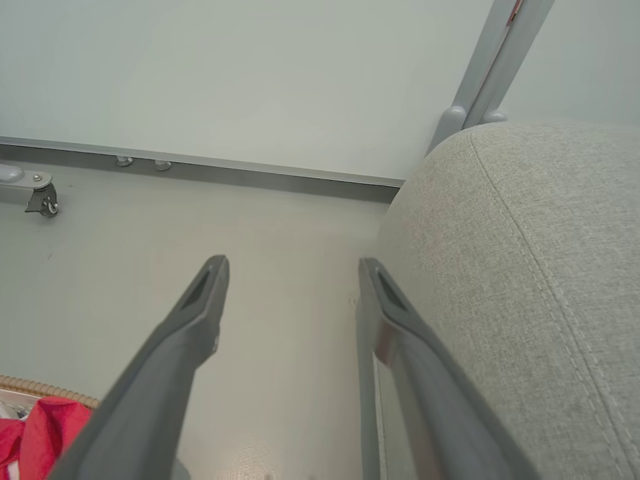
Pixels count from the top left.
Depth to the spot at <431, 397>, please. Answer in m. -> ~0.066 m
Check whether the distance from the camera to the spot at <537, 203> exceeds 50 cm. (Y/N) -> N
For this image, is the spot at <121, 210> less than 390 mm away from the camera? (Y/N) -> N
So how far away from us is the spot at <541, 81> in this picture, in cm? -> ~54.6 cm
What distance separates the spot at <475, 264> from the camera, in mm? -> ~238 mm
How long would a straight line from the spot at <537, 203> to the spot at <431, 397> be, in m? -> ~0.220 m
